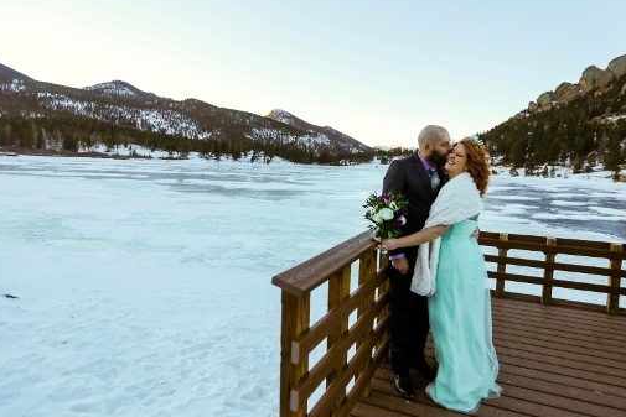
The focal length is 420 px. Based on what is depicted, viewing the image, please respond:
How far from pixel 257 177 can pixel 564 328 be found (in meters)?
38.0

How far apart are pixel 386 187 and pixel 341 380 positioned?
127 centimetres

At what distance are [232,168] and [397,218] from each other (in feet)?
195

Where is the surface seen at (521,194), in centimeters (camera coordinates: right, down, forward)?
(1471, -97, 2884)

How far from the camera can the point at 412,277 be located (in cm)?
300

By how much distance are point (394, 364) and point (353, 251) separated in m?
1.11

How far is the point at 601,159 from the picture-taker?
240 ft

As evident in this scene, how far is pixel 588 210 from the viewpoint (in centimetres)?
1938

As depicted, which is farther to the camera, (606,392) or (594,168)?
(594,168)

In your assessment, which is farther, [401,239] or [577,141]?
[577,141]

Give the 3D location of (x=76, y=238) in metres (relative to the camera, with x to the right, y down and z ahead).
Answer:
(-5.81, 0.72, 10.54)

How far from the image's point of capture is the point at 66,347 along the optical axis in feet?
16.1

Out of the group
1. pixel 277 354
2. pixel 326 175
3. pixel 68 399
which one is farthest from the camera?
pixel 326 175

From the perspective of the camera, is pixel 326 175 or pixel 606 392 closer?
pixel 606 392

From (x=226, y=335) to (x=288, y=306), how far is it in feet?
12.2

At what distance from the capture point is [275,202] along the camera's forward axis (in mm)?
19838

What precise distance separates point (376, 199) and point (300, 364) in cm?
118

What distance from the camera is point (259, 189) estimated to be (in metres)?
26.5

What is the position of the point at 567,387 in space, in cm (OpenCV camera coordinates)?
(192, 136, 312)

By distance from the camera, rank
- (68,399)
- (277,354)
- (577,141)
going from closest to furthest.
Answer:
(68,399)
(277,354)
(577,141)

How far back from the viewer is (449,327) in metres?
2.87

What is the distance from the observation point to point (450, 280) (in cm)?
285

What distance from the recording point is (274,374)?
174 inches
